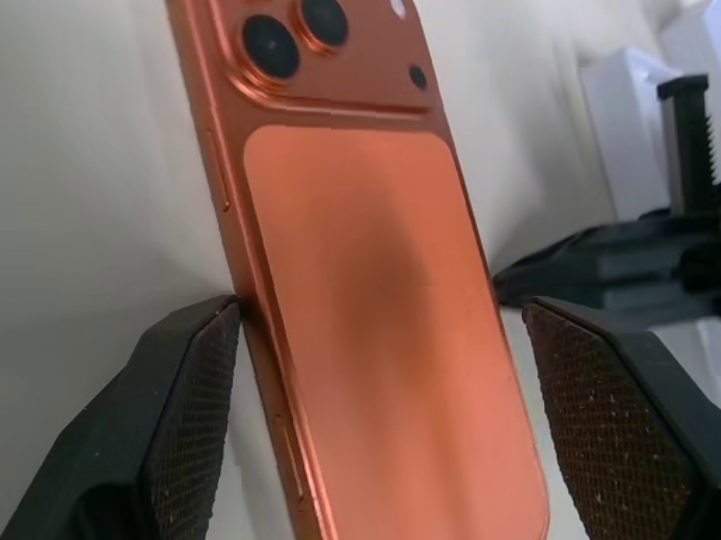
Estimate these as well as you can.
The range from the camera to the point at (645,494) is 66 millimeters.
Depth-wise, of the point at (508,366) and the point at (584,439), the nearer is the point at (584,439).
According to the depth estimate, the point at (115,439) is 60 millimeters from the camera.
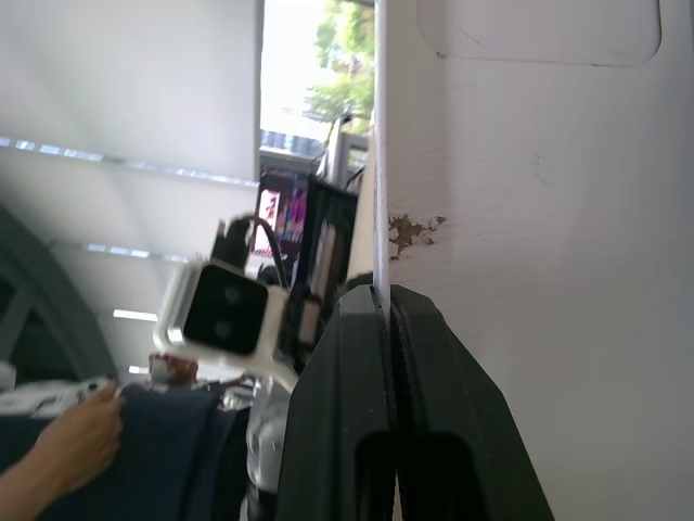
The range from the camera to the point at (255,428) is 343 millimeters.
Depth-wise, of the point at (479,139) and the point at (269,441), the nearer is the point at (479,139).
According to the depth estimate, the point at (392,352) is 74 millimeters from the camera.
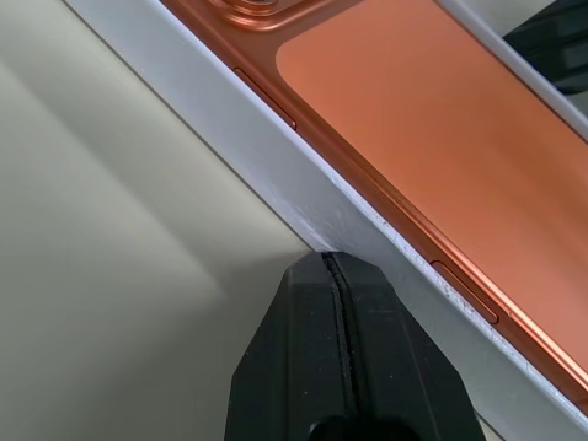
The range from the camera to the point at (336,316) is 70 millimeters.
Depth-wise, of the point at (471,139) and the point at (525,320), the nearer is the point at (525,320).
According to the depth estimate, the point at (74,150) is 96 millimeters from the camera.
